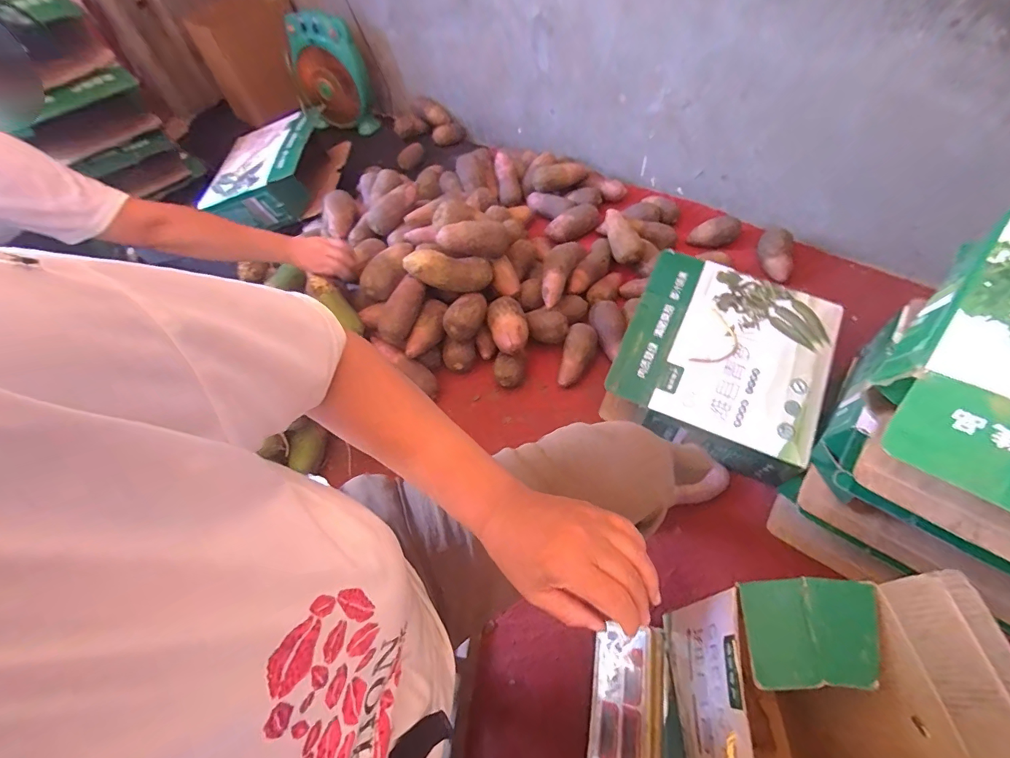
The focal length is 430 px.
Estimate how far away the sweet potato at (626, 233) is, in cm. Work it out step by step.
Edge pixels: (614, 208), (632, 264)
Actual size ≈ 15.4 cm
Size in the image = √((632 − 614)² + (264 − 208)²) = 59 px
Distance = focal length × actual size / size in the image = 430 × 15.4 / 59 = 112.2 cm
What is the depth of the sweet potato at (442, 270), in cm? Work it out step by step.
Edge pixels: (402, 263), (492, 280)
Actual size ≈ 20.2 cm
Size in the image = √((492 − 402)² + (280 − 263)²) = 92 px
Distance = focal length × actual size / size in the image = 430 × 20.2 / 92 = 94.4 cm
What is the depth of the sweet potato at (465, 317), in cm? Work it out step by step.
Edge pixels: (465, 294), (465, 341)
Actual size ≈ 10.6 cm
Size in the image = 341 − 294 = 47 px
Distance = focal length × actual size / size in the image = 430 × 10.6 / 47 = 97.0 cm
